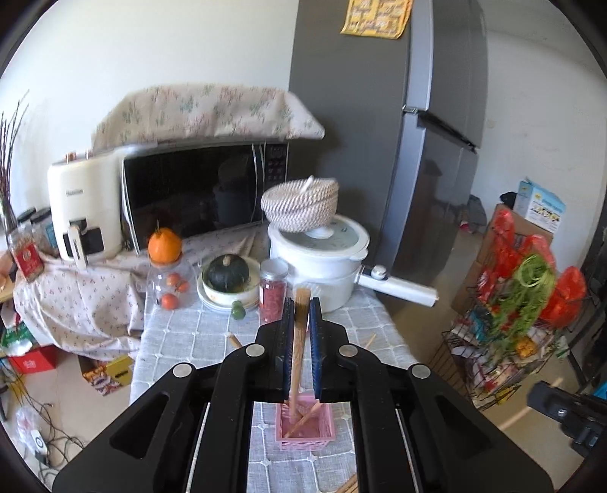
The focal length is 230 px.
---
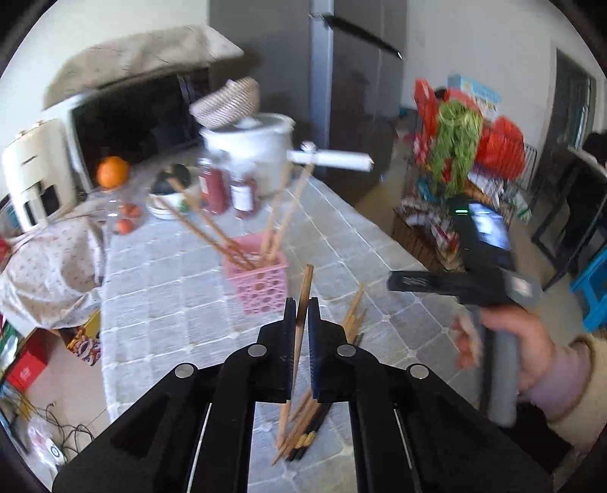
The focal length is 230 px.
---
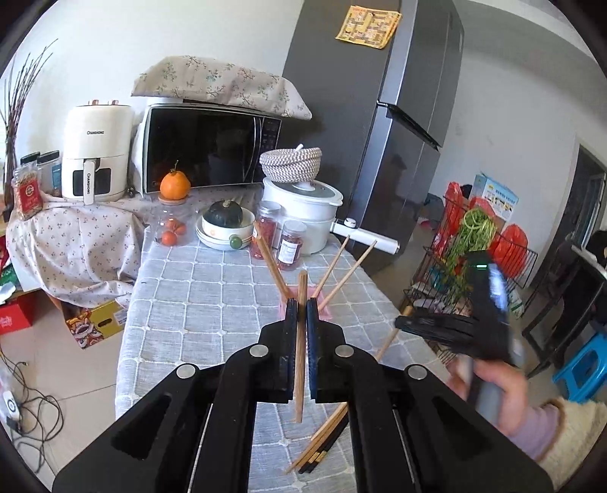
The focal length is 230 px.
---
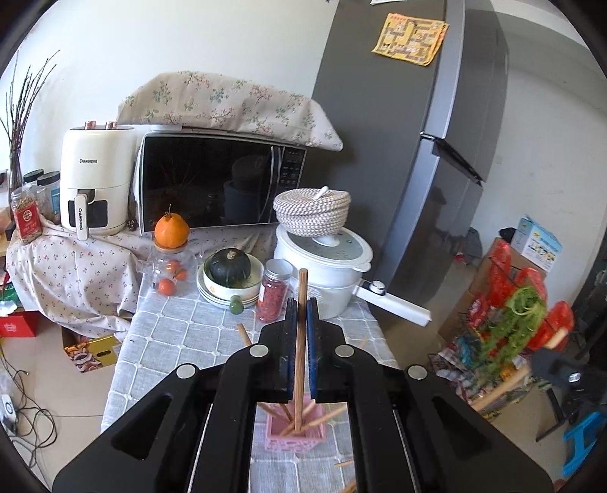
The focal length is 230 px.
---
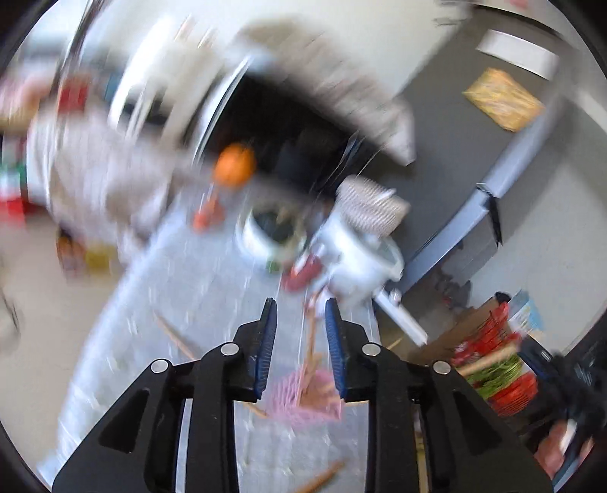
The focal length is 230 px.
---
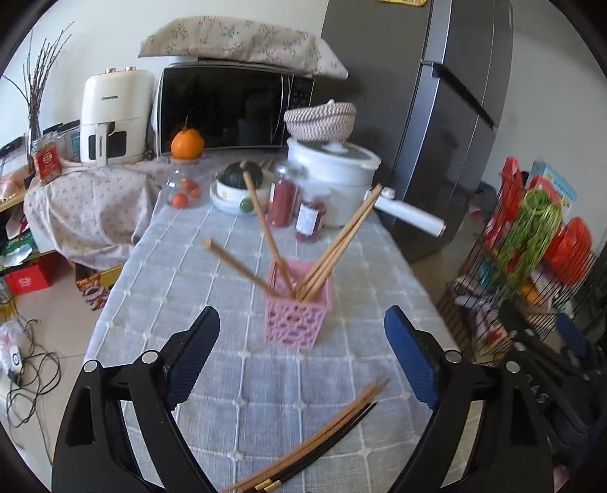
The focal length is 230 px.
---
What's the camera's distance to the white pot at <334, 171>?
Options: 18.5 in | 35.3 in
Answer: 18.5 in
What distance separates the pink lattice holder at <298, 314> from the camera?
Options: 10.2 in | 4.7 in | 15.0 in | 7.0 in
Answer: 10.2 in
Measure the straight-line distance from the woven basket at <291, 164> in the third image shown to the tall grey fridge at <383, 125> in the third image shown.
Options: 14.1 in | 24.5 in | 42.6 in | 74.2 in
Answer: 14.1 in
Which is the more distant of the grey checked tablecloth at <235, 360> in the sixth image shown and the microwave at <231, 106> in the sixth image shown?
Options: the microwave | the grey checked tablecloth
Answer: the microwave
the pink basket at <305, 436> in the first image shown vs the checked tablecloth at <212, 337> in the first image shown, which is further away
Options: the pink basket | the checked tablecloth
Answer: the checked tablecloth
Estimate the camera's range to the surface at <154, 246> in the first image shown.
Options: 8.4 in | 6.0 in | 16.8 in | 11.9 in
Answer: 16.8 in
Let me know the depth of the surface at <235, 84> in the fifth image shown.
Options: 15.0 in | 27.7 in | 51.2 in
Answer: 15.0 in
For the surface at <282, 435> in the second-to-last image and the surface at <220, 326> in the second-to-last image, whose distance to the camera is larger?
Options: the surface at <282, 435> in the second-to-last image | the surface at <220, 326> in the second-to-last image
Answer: the surface at <220, 326> in the second-to-last image
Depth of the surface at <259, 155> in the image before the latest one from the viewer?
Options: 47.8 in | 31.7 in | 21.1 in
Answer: 21.1 in
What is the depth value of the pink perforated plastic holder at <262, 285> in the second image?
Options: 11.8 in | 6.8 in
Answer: 11.8 in
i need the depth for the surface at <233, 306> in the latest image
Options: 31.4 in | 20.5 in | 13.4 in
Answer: 13.4 in
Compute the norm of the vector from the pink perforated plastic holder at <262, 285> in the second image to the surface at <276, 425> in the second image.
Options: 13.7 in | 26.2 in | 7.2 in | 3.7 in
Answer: 7.2 in
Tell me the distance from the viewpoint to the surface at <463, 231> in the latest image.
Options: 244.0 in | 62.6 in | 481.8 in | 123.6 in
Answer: 62.6 in
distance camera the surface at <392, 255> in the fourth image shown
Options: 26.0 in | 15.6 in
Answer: 26.0 in
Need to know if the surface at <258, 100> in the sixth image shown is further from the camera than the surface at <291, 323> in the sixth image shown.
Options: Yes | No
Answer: Yes
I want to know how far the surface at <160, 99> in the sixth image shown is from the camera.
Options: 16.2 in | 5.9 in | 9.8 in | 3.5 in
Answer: 16.2 in
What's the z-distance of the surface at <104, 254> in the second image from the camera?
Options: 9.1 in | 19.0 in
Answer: 19.0 in
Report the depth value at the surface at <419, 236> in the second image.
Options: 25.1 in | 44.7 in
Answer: 25.1 in
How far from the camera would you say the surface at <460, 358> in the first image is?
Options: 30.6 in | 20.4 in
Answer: 20.4 in
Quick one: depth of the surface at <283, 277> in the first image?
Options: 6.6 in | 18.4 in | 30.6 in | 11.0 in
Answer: 18.4 in
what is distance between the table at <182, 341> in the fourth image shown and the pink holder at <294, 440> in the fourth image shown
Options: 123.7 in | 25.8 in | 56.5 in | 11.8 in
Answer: 11.8 in
